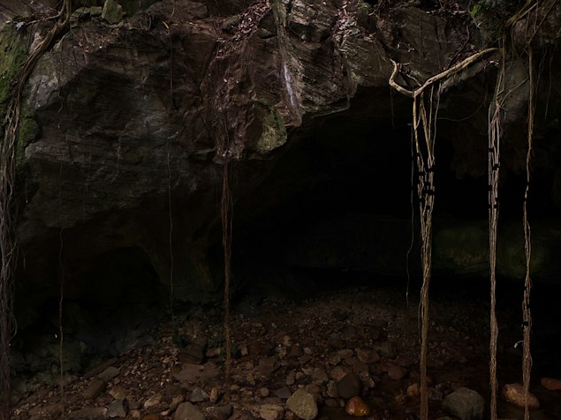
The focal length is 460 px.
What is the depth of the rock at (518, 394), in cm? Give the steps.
Edge pixels: (504, 385), (538, 409)
Actual size ≈ 38.2 cm
Size in pixels = √((538 - 504)² + (409 - 385)²) = 42 px
Distance from the camera = focal length × actual size / size in pixels = 460 × 38.2 / 42 = 418.4 cm
